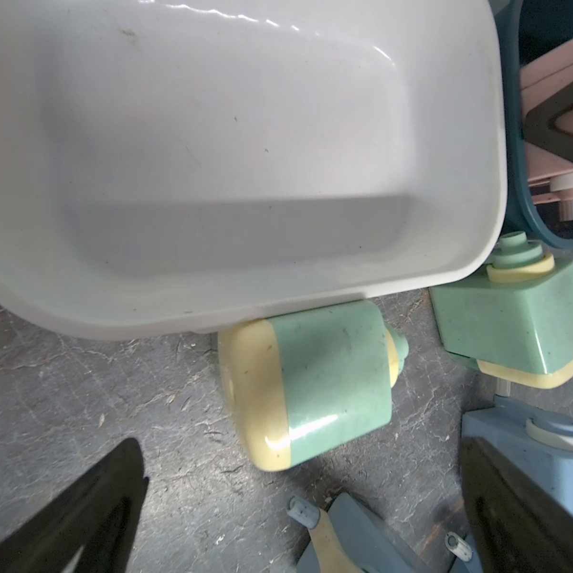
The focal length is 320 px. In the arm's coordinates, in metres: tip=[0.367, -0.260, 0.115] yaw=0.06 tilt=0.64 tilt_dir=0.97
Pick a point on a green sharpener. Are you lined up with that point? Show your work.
Green sharpener: at (311, 383)
Going straight down, the gripper lands at: (273, 429)
Error right in the image ≈ 0.015 m
Error up in the image ≈ 0.014 m
Image right, in the arm's axes = (cos(yaw), sin(yaw)) = (cos(0.06), sin(0.06)) = (0.998, 0.060)
Image up, in the arm's axes = (-sin(yaw), cos(yaw)) = (-0.060, 0.998)
Move = error right × image right + error up × image up = 0.015 × (0.998, 0.060) + 0.014 × (-0.060, 0.998) = (0.014, 0.015) m
Goal = tip + move = (0.367, -0.260) + (0.014, 0.015) = (0.381, -0.245) m
Length of the move = √(0.014² + 0.015²) = 0.021 m
Lined up (within 0.02 m)? 0.021 ≥ 0.02, so no
